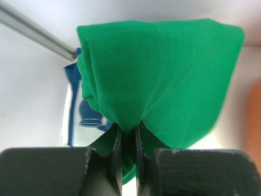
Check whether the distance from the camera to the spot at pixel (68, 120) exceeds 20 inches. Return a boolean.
false
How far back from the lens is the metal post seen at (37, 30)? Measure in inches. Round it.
roughly 14 inches
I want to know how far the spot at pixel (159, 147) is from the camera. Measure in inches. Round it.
roughly 3 inches
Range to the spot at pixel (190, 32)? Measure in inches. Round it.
roughly 5 inches
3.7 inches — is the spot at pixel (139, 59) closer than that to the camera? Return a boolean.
false
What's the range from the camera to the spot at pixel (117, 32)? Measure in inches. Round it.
roughly 4 inches
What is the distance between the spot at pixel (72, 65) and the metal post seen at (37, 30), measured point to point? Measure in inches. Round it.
roughly 4 inches
